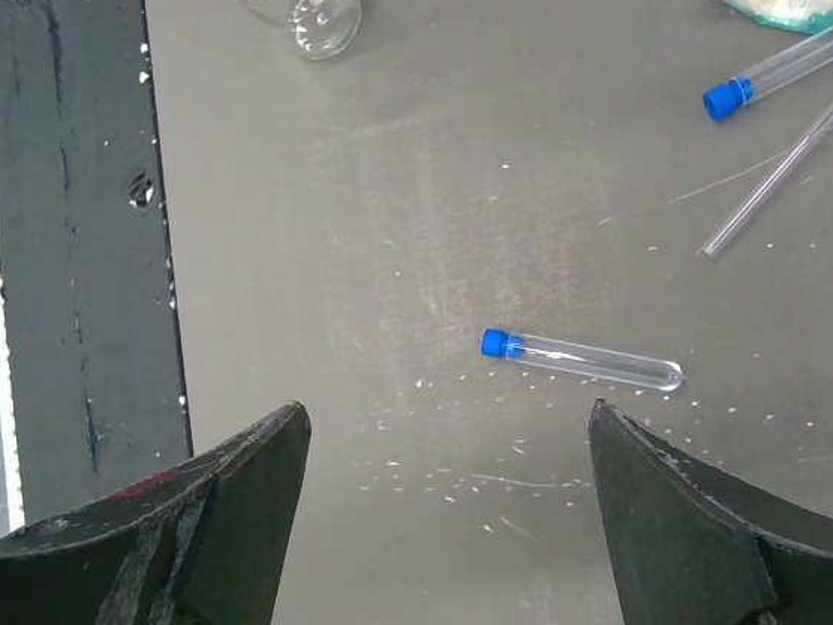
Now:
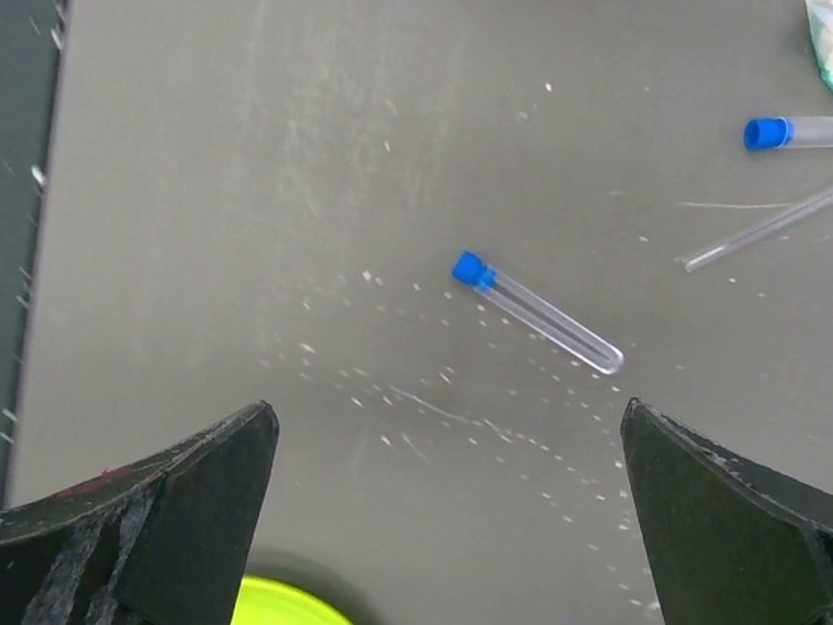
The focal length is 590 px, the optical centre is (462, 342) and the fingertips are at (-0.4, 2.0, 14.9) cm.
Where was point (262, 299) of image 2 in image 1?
[347, 434]
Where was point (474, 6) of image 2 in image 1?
[423, 140]
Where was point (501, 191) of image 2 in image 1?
[500, 266]
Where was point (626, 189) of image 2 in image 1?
[615, 213]
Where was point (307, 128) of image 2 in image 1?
[337, 287]
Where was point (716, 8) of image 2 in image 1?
[623, 29]
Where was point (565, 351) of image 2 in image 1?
[623, 384]
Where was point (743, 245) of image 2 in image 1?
[757, 209]
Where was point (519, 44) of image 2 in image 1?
[468, 147]
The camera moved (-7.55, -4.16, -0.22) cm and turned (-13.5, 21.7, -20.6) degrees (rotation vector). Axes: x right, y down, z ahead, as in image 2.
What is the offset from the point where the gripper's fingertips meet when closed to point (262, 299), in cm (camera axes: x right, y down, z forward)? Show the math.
In image 1: (347, 434)
Lens distortion: small
Without the rotation = (347, 434) rotated by (13.5, -21.7, 20.6) degrees = (83, 200)
Parallax in x = 83 - 262 = -179 px
Pixels from centre = 83 - 462 = -379 px
Depth = (focal length * move right - pixels from centre * move ahead) / parallax = (590 * (-7.55) - (-379) * (-0.22)) / (-179) = (-4454.5 - 83.38) / (-179) = -4537.88 / (-179) = 25.4 cm
Right of the camera = (x - centre x) * depth / focal length = (262 - 462) * 25.4 / 590 = -8.6 cm
Down from the camera = (y - centre y) * depth / focal length = (299 - 342) * 25.4 / 590 = -1.9 cm
From the fingertips = (right, down, depth) - fingertips = (-8.6, -1.9, 25.4) - (-0.4, 2.0, 14.9) = (-8.2, -3.9, 10.5) cm
Is that point where the fingertips would close? no
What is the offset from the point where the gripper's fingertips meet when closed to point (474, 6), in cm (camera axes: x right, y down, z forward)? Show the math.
In image 1: (423, 140)
Lens distortion: small
Without the rotation = (423, 140) rotated by (13.5, -21.7, 20.6) degrees = (288, -103)
Parallax in x = 288 - 474 = -186 px
Pixels from centre = 288 - 462 = -174 px
Depth = (focal length * move right - pixels from centre * move ahead) / parallax = (590 * (-7.55) - (-174) * (-0.22)) / (-186) = (-4454.5 - 38.28) / (-186) = -4492.78 / (-186) = 24.2 cm
Right of the camera: about 0.5 cm
Down from the camera: about -14.0 cm
From the fingertips = (right, down, depth) - fingertips = (0.5, -14.0, 24.2) - (-0.4, 2.0, 14.9) = (0.9, -16.0, 9.3) cm
Is that point where the fingertips would close? no
